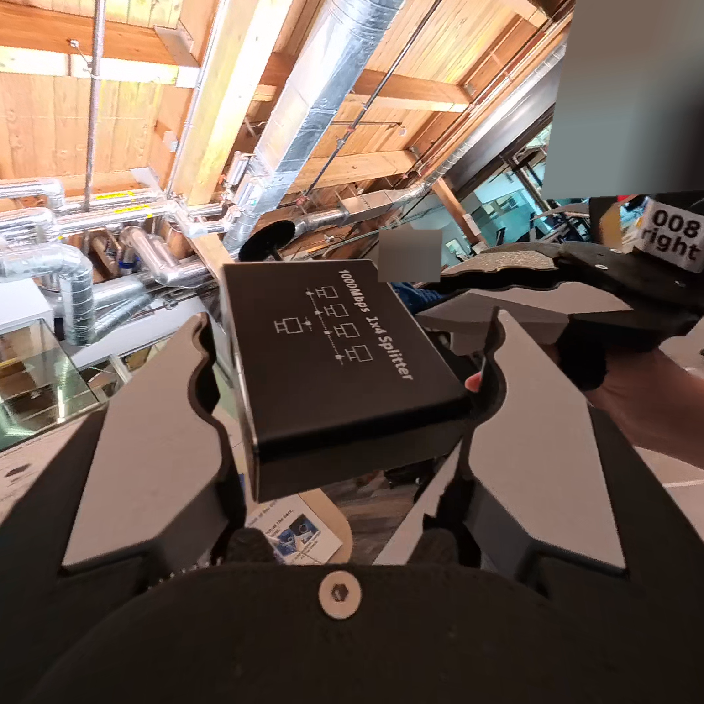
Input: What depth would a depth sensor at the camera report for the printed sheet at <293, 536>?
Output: It's roughly 19.5 inches from the lens.
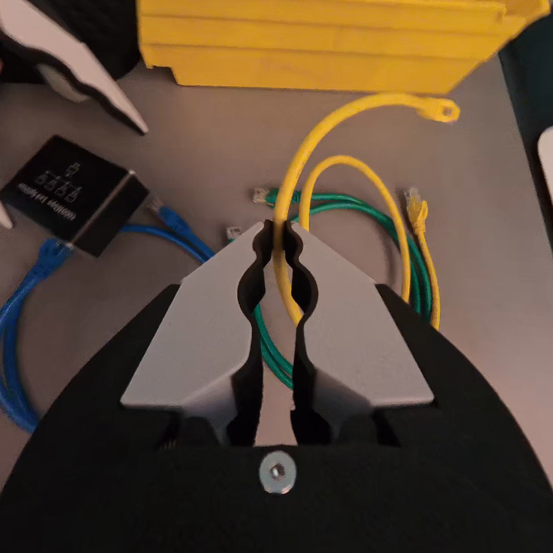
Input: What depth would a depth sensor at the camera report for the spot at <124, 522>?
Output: It's roughly 1.9 inches from the lens.
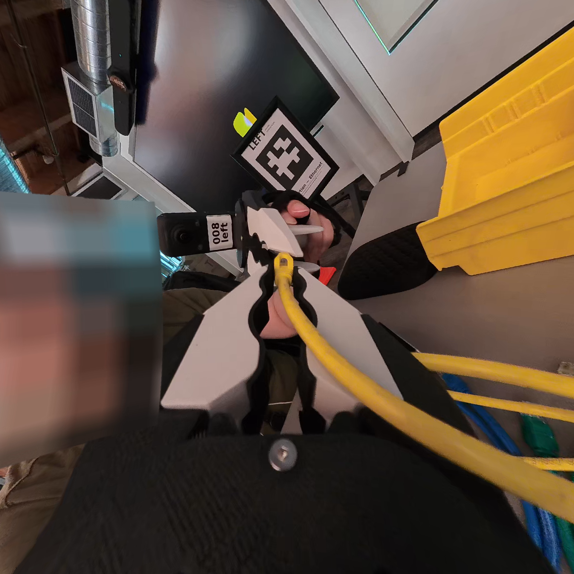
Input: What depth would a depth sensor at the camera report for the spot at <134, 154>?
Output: It's roughly 77.9 inches from the lens.
